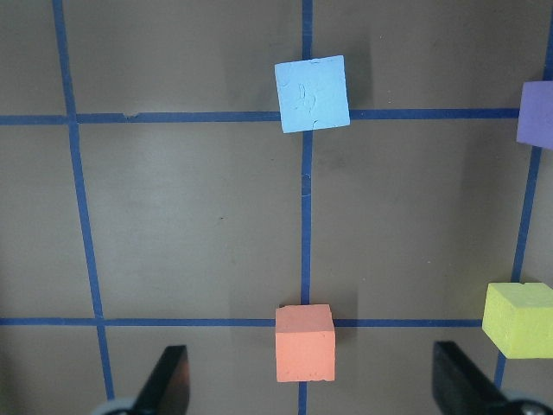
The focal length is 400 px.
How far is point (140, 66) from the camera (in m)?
0.40
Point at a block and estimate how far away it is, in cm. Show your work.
Pixel: (309, 86)
Opposite edges: (308, 60), (317, 129)
Size in pixels = √((317 - 308)² + (129 - 60)²) = 70 px
Real size ≈ 5.8 cm
Distance = focal length × real size / size in pixels = 400 × 5.8 / 70 = 33.1 cm
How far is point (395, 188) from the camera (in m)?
0.43
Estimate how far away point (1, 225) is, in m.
0.45
